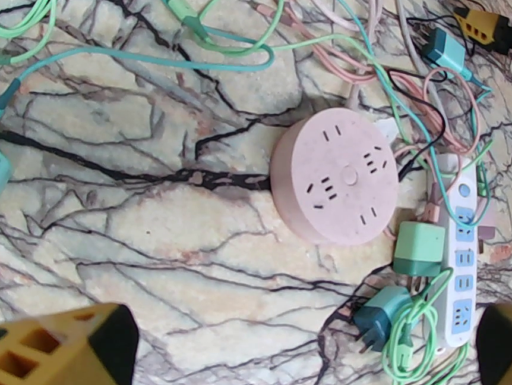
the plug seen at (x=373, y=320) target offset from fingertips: right: 6cm, then down: 16cm, then forward: 12cm
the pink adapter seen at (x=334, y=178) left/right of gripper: right
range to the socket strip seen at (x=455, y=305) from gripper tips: 29cm
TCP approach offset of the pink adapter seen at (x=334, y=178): 17cm
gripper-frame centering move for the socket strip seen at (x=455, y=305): right: 15cm, then down: 20cm
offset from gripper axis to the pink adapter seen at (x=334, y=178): right: 3cm, then down: 7cm
